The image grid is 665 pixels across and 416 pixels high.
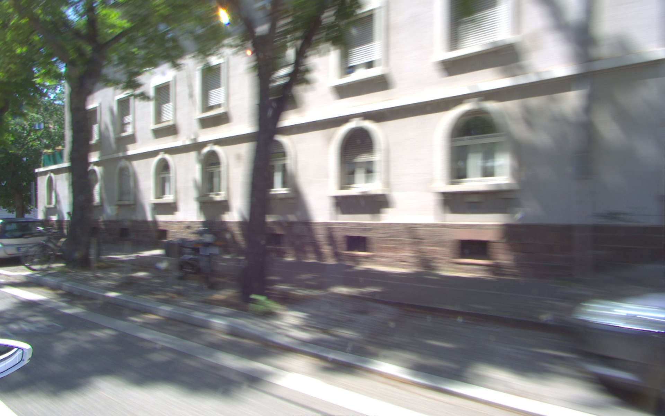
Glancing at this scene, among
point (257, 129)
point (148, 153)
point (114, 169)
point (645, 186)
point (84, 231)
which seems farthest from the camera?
point (114, 169)

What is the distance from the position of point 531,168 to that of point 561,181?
0.59m

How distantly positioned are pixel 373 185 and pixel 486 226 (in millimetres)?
3080

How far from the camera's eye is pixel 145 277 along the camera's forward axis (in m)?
7.85

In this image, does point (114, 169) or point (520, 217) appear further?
point (114, 169)

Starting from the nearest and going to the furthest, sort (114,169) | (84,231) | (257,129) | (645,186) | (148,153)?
(257,129)
(645,186)
(84,231)
(148,153)
(114,169)

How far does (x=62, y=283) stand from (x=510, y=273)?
31.6 feet

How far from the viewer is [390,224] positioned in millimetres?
8746

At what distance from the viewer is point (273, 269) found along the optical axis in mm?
8619

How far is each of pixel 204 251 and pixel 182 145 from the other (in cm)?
788

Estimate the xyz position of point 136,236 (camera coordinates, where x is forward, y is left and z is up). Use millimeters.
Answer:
(15145, 8737, -934)

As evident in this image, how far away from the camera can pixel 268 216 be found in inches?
220

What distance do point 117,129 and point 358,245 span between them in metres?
13.7

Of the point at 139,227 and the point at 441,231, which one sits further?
the point at 139,227

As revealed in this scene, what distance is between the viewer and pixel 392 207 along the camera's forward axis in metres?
8.78

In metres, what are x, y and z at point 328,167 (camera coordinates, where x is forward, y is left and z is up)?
(9.83, 0.12, 1.31)

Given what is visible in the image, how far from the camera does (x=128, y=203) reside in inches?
618

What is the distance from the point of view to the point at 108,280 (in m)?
7.43

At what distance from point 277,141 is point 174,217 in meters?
9.79

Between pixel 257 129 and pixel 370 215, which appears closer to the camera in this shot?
pixel 257 129

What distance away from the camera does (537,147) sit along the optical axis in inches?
278

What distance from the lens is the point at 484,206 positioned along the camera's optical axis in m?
7.63

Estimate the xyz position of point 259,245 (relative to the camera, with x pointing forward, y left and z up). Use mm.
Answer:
(5466, 1182, -484)
